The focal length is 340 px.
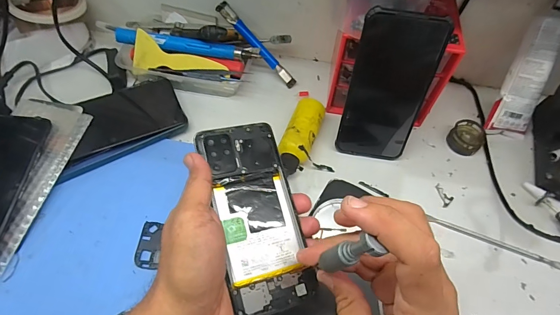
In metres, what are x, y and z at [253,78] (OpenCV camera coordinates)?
(-0.037, -0.109, 0.466)

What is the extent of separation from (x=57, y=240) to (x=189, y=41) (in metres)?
0.272

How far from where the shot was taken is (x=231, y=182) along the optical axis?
28.9cm

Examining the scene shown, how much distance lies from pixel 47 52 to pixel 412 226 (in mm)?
499

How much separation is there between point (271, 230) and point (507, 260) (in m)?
0.250

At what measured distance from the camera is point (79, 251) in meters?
0.319

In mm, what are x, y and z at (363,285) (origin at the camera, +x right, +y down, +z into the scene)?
(61, 94, 250)

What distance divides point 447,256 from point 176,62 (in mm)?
384

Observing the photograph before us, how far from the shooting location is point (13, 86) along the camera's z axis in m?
0.431

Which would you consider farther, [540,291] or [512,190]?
[512,190]

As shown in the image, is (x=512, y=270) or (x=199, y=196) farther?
(x=512, y=270)

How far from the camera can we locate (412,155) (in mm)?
412

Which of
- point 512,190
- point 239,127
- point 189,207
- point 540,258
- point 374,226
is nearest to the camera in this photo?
point 374,226

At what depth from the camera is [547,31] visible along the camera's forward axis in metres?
0.377

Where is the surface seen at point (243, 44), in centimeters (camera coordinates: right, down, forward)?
(-5.0, -15.5, 46.7)

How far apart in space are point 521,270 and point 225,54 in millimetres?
409

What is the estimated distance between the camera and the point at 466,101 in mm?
465

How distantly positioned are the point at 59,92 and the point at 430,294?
47.3cm

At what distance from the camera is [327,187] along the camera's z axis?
382 millimetres

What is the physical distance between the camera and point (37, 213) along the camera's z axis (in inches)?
12.88

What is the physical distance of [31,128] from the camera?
1.164 ft

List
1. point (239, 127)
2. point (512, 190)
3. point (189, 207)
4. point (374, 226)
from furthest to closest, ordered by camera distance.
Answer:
point (512, 190) > point (239, 127) > point (189, 207) > point (374, 226)
